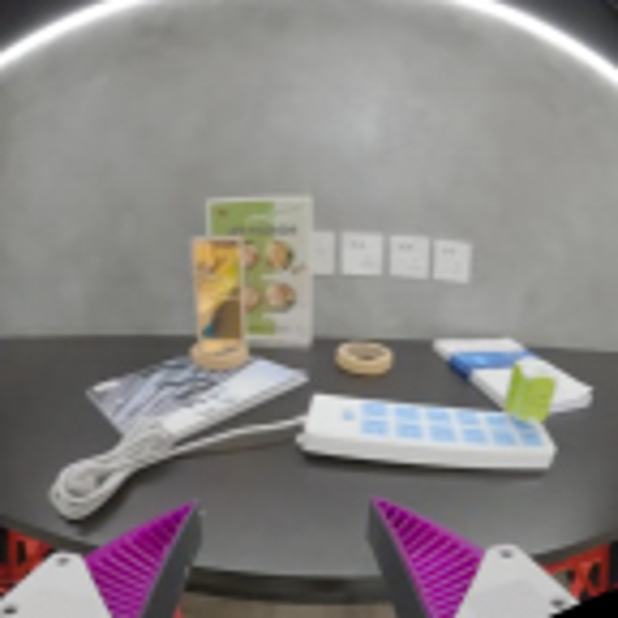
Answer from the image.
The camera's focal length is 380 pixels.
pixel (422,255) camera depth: 0.79 m
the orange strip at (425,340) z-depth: Orange strip not found
